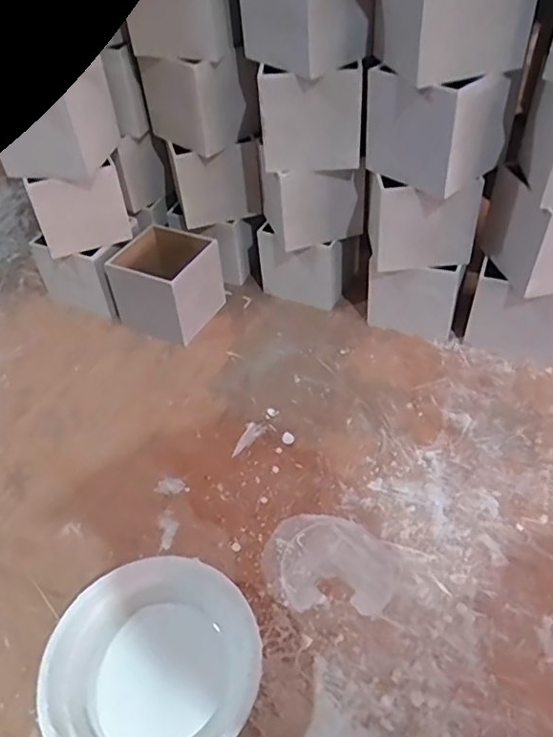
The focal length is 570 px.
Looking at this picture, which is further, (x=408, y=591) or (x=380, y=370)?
(x=380, y=370)

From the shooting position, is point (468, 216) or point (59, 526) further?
point (468, 216)

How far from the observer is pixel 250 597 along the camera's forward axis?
534 millimetres

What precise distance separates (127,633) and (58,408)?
1.069 ft

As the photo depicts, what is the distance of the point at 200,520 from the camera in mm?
595

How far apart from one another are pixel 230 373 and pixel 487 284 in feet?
1.107

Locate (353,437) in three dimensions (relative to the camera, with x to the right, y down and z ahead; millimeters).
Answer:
(90, 81, 664)

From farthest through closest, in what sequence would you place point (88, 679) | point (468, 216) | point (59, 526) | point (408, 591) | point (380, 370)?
1. point (380, 370)
2. point (468, 216)
3. point (59, 526)
4. point (408, 591)
5. point (88, 679)

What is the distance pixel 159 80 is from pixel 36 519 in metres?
0.550

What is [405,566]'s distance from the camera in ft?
1.800

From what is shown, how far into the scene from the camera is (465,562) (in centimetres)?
54.6

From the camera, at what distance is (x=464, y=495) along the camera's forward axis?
1.967ft

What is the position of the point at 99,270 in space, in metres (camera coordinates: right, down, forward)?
(-0.245, -0.135, 0.783)

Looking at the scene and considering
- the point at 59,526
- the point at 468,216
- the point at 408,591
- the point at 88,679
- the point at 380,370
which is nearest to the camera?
the point at 88,679

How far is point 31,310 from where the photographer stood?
2.868 feet

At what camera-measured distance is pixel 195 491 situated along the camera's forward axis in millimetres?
621

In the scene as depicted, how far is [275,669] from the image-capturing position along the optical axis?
487mm

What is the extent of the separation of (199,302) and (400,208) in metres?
0.299

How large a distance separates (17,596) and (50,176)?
49.1 cm

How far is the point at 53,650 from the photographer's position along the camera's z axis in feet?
1.517

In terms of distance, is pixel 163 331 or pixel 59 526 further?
pixel 163 331

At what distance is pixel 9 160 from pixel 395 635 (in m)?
0.695

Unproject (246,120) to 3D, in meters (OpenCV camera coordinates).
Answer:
(-0.039, -0.325, 0.749)
